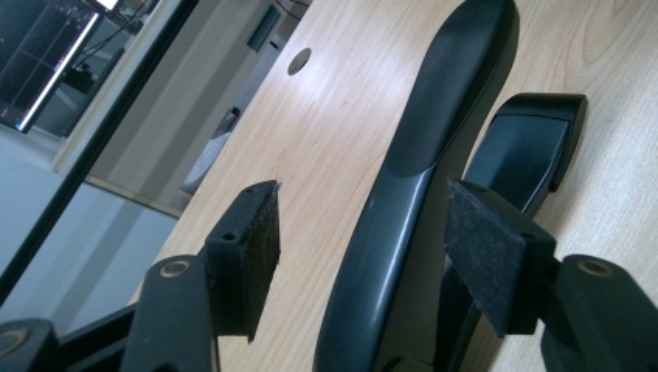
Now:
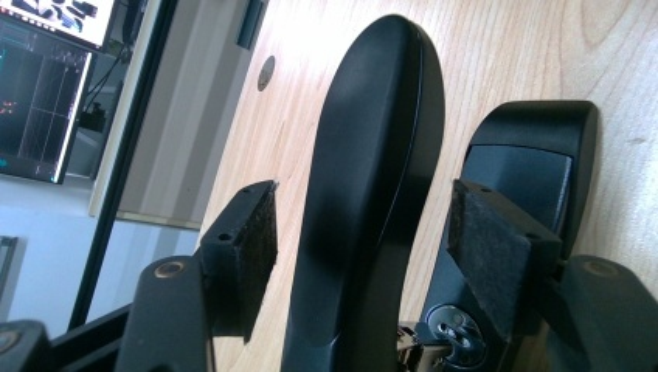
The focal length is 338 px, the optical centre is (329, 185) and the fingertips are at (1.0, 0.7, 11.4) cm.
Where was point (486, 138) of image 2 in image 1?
[508, 111]
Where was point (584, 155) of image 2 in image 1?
[576, 124]
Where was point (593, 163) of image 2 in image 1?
[579, 134]
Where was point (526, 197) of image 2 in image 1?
[528, 158]
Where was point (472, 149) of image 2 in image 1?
[495, 120]
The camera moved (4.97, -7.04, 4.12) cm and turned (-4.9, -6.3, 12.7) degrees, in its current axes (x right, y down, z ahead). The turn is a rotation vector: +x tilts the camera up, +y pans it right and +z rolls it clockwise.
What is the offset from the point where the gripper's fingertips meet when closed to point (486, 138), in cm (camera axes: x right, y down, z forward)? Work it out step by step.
In image 1: (508, 111)
Lens distortion: small
Without the rotation = (508, 111) rotated by (4.9, 6.3, -12.7) degrees = (538, 28)
Shift in y = 28 − 138 = -110 px
Pixels from centre = 28 − 185 = -157 px
Depth = (focal length × move down − pixels from centre × move ahead) / shift = (338 × (-7.04) − (-157) × 4.12) / (-110) = (-2379.52 − (-646.84)) / (-110) = -1732.68 / (-110) = 15.8 cm
Right of the camera = (x − centre x) × depth / focal length = (486 − 329) × 15.8 / 338 = 7.3 cm
Down from the camera = (y − centre y) × depth / focal length = (138 − 185) × 15.8 / 338 = -2.2 cm
From the fingertips = (right, down, depth) − fingertips = (7.3, -2.2, 15.8) − (1.0, 0.7, 11.4) = (6.3, -2.9, 4.4) cm
Would closing now pinch that exact spot? no
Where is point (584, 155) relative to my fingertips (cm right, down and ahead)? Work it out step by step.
In image 1: (576, 124)
Lens distortion: small
Without the rotation = (576, 124) rotated by (4.9, 6.3, -12.7) degrees = (620, 22)
Shift in y = 22 − 155 = -133 px
Pixels from centre = 22 − 185 = -163 px
Depth = (focal length × move down − pixels from centre × move ahead) / shift = (338 × (-7.04) − (-163) × 4.12) / (-133) = (-2379.52 − (-671.56)) / (-133) = -1707.96 / (-133) = 12.8 cm
Right of the camera = (x − centre x) × depth / focal length = (584 − 329) × 12.8 / 338 = 9.7 cm
Down from the camera = (y − centre y) × depth / focal length = (155 − 185) × 12.8 / 338 = -1.1 cm
From the fingertips = (right, down, depth) − fingertips = (9.7, -1.1, 12.8) − (1.0, 0.7, 11.4) = (8.7, -1.8, 1.4) cm
Would closing now pinch that exact spot? no
